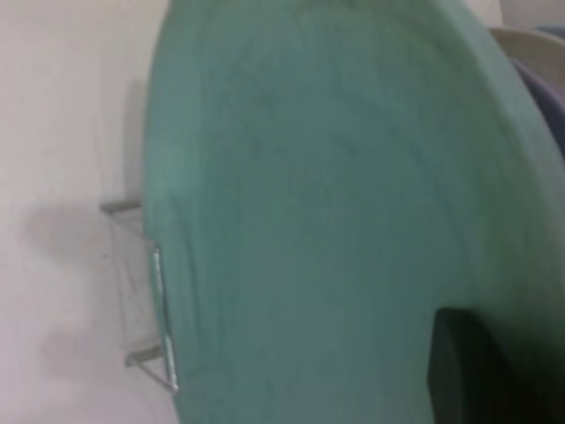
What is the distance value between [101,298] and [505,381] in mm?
248

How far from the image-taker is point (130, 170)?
306 mm

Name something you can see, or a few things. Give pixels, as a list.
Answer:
- rack wire [159,291]

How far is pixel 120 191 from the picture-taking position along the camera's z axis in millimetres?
304

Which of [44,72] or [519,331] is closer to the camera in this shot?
[519,331]

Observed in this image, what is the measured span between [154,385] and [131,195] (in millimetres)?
111

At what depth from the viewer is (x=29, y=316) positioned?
0.934ft

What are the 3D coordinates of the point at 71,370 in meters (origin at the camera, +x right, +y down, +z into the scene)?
(-0.112, 0.084, 0.294)

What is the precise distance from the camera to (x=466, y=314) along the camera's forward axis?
119 millimetres

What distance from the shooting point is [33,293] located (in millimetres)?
286

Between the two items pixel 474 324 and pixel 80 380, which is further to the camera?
pixel 80 380

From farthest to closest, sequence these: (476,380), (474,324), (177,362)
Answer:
1. (177,362)
2. (474,324)
3. (476,380)

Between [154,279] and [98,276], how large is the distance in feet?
0.109

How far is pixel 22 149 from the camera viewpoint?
0.929ft

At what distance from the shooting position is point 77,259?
0.967 ft

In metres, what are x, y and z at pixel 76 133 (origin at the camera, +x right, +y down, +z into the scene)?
(-0.110, -0.045, 0.294)

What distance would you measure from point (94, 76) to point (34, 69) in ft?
0.097

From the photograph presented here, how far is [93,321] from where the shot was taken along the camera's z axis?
298 mm
